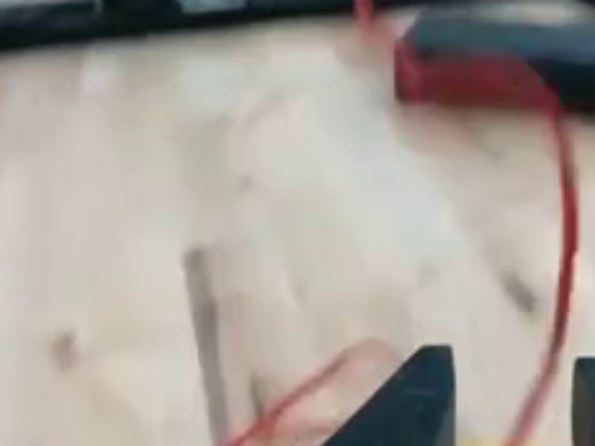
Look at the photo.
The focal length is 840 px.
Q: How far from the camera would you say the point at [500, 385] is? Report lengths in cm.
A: 30.5 centimetres
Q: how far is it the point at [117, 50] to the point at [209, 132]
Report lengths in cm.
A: 18.2 centimetres
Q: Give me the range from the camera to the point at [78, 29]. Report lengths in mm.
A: 680 millimetres
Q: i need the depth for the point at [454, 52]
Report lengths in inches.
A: 20.2 inches
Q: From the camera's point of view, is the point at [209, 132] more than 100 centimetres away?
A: no
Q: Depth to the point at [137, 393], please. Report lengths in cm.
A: 32.5 centimetres
